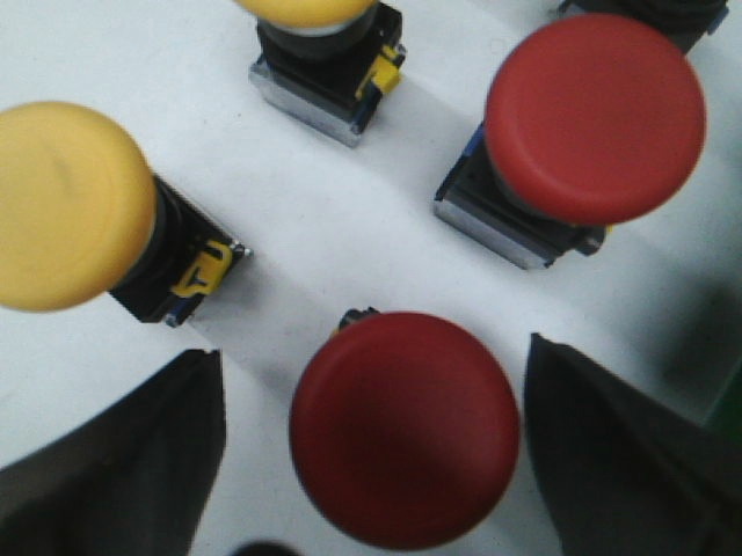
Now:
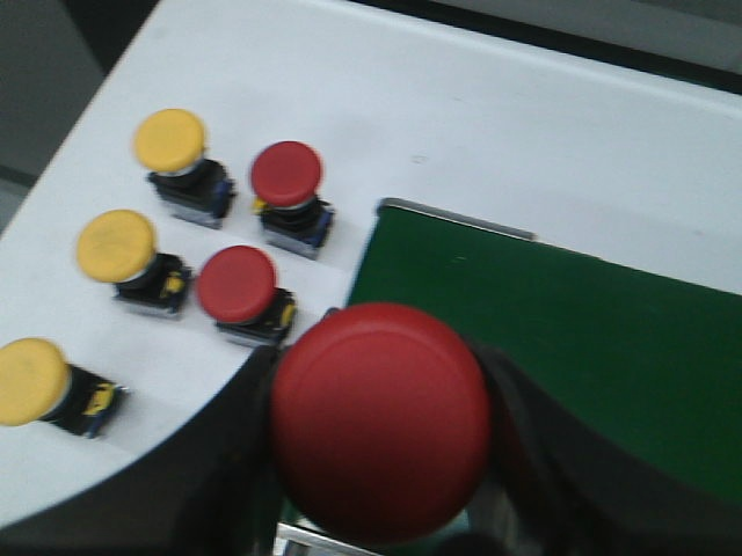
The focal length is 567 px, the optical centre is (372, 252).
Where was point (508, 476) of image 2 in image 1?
on the gripper
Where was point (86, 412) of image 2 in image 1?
[172, 290]
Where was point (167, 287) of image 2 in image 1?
[373, 78]
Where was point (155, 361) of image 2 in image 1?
[301, 212]
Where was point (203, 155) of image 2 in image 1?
out of view
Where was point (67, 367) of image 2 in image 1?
[155, 205]
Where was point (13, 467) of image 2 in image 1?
[26, 323]
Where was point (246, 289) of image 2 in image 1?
[634, 140]
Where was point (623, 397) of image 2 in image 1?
out of view
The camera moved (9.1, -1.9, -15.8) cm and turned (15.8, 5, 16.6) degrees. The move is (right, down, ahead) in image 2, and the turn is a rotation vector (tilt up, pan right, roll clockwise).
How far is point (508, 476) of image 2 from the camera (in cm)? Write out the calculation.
Match in image 1: it moves with the camera, so can't triangulate
Depth by eye ≈ 9.1 cm
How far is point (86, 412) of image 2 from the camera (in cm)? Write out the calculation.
Match in image 1: (172, 290)
Lens distortion: small
Without the rotation = (172, 290) rotated by (-15.8, -5, -16.6) degrees = (143, 528)
Shift in y = 528 - 412 = 116 px
Pixels from centre = 528 - 252 = 276 px
Depth = (focal length × move down - pixels from centre × move ahead) / shift = (567 × (-1.9) - 276 × (-15.8)) / 116 = (-1077.3 - (-4360.8)) / 116 = 3283.5 / 116 = 28.3 cm
